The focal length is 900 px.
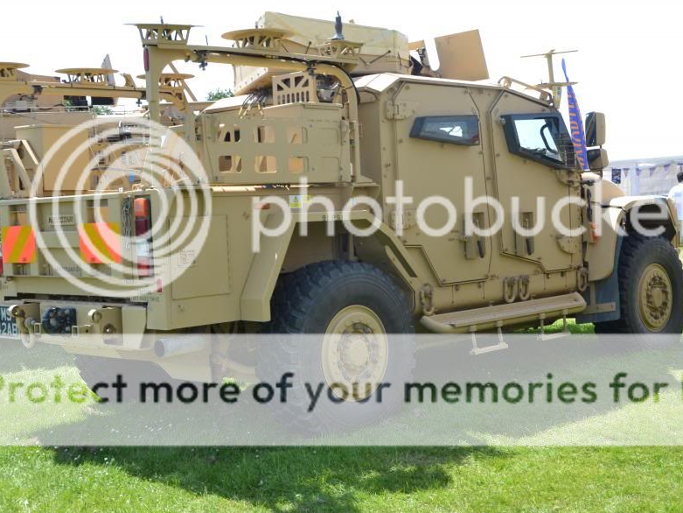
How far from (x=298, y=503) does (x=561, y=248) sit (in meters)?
4.15

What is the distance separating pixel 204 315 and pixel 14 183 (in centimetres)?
251

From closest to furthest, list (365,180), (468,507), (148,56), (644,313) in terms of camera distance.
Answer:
1. (468,507)
2. (148,56)
3. (365,180)
4. (644,313)

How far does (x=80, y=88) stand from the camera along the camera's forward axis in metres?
7.38

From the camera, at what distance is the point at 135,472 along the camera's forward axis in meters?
5.42

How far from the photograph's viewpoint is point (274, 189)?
6.00m

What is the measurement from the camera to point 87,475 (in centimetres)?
534

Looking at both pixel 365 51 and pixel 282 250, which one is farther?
pixel 365 51

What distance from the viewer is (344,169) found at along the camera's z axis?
6.35 metres

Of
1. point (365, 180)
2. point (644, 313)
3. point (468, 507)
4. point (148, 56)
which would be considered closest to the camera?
point (468, 507)

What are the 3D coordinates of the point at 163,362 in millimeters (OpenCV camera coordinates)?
(-1129, 676, 5776)

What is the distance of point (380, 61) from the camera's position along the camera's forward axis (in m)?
7.65

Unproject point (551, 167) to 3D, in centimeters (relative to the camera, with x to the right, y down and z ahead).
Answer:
(187, -79, 792)

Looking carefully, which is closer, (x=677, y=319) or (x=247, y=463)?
(x=247, y=463)

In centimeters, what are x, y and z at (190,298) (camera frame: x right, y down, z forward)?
(-91, 26, 548)

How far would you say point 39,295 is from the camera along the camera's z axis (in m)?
6.46

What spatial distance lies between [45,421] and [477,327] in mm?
3328

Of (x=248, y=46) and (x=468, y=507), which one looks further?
(x=248, y=46)

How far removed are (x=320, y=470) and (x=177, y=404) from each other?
2201mm

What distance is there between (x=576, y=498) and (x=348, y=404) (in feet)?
5.76

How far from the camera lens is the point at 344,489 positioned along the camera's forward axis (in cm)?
490

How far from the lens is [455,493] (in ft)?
15.6

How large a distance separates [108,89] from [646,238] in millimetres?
5150
